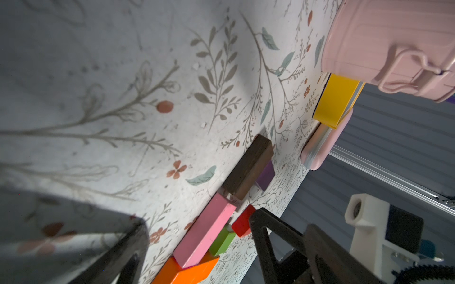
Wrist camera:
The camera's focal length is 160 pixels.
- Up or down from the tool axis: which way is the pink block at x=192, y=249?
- down
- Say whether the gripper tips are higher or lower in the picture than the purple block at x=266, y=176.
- lower
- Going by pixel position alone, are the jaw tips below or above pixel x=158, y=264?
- above
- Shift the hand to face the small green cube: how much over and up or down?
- left 0.9 centimetres and down 9.1 centimetres
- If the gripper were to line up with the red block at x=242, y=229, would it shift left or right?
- right
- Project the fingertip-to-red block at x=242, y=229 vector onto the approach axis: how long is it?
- 3.5 centimetres
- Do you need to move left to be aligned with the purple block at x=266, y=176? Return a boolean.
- false
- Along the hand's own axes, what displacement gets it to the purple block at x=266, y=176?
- right 4.7 centimetres, down 3.4 centimetres and forward 9.2 centimetres
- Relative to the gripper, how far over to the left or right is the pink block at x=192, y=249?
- left 2.9 centimetres
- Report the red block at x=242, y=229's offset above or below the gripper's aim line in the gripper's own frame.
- down 4.5 centimetres
